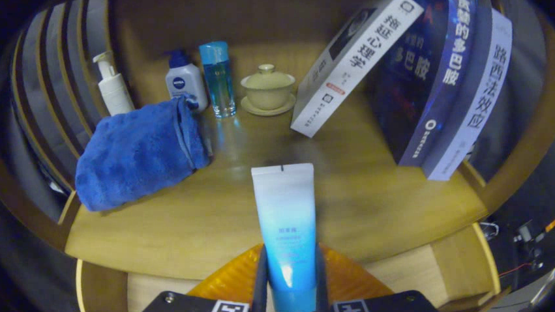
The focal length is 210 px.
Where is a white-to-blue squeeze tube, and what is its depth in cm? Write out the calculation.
Position in the image: (285, 217)
Edge pixels: (263, 242), (316, 237)
Apparent size = √((316 - 263)² + (242 - 237)²) = 53 px
Real size ≈ 3.3 cm
Depth = focal length × real size / apparent size = 210 × 3.3 / 53 = 13.1 cm
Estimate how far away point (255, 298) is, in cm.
7.5
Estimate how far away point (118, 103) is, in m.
0.241
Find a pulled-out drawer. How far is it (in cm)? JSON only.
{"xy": [426, 269], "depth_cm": 24.3}
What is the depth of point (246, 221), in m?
0.192
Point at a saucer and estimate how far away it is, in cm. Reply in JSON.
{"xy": [260, 112], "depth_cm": 31.4}
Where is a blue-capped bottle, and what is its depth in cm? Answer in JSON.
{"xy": [185, 85], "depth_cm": 29.5}
